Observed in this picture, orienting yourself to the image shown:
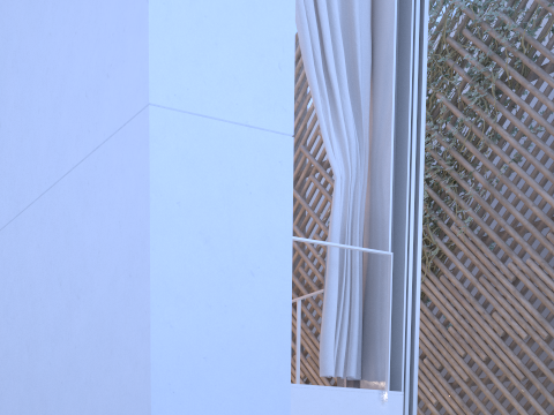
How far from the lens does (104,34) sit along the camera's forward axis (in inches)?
51.3

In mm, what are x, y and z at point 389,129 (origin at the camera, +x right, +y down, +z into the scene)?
(404, -249, 3984)

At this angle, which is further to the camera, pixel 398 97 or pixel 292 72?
pixel 398 97

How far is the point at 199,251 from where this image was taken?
1165 millimetres

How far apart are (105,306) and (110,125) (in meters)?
0.20

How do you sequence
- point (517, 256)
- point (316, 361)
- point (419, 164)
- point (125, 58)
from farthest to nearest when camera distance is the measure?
point (316, 361), point (517, 256), point (419, 164), point (125, 58)

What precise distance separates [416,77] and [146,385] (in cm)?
312

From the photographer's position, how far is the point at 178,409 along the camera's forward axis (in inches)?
43.3

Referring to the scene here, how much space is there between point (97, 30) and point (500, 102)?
4961 mm

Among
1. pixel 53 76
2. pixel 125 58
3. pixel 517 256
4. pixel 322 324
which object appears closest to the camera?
pixel 125 58

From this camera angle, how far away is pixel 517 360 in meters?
5.46

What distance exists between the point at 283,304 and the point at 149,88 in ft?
0.91

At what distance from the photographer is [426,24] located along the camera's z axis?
4166 millimetres

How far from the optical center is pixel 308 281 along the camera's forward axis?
22.6ft

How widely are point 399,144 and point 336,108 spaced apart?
0.28 m

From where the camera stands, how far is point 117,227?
3.98 ft

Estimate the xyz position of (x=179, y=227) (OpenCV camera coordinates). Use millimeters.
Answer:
(-109, 19, 1158)

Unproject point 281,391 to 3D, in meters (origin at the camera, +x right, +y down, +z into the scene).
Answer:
(0.01, 0.21, 1.18)

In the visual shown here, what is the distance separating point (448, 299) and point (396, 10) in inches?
88.3

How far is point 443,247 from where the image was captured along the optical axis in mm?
6048

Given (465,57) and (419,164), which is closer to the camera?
(419,164)

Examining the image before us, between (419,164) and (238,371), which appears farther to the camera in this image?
(419,164)

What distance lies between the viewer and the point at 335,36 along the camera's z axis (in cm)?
405
